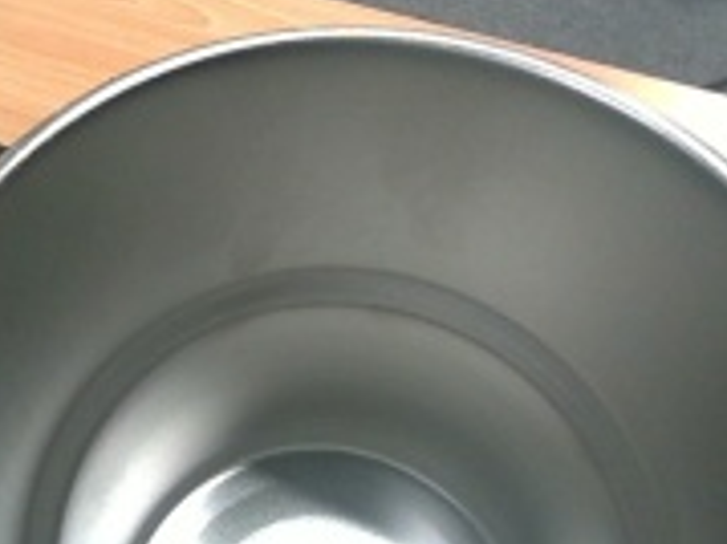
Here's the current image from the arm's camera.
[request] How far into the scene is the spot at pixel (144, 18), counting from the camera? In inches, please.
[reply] 16.7 inches
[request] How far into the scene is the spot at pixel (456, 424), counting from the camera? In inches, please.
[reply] 4.3 inches
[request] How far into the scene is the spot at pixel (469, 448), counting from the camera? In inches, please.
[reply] 4.3 inches
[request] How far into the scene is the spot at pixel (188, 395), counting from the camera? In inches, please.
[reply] 4.1 inches
